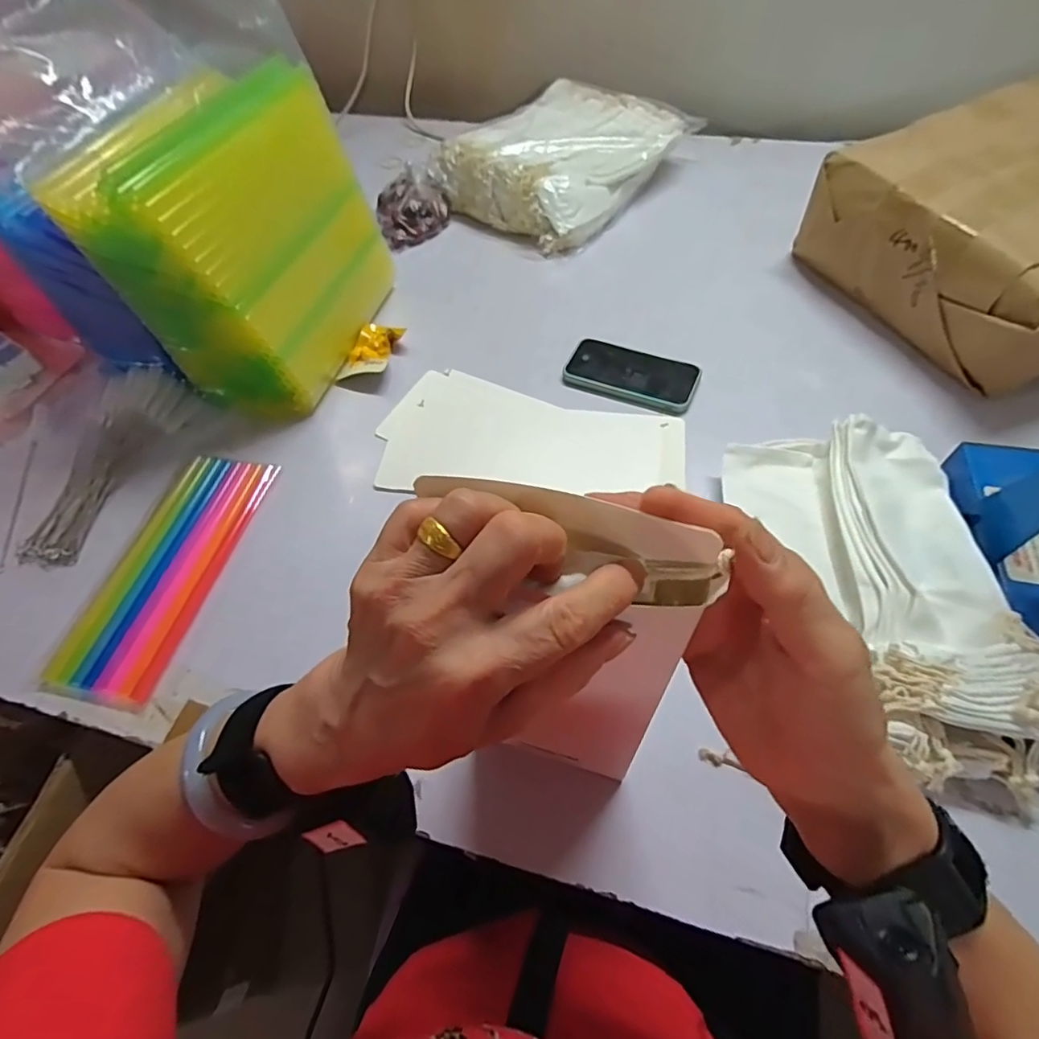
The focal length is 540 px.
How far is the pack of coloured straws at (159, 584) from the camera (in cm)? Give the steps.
Edges: (224, 459), (87, 700)
Physical span across the view ≈ 28.7 cm
Apparent span = √((224 - 87)² + (700 - 459)²) = 277 px
Distance = focal length × physical span / apparent span = 540 × 28.7 / 277 = 55.9 cm
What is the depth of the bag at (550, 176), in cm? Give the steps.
Edges: (462, 215), (669, 106)
Physical span across the view ≈ 39.3 cm
Apparent span = √((669 - 462)² + (215 - 106)²) = 234 px
Distance = focal length × physical span / apparent span = 540 × 39.3 / 234 = 90.7 cm
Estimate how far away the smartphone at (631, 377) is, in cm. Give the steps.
Edges: (568, 360), (694, 391)
Physical span across the view ≈ 16.1 cm
Apparent span = √((694 - 568)² + (391 - 360)²) = 130 px
Distance = focal length × physical span / apparent span = 540 × 16.1 / 130 = 66.9 cm
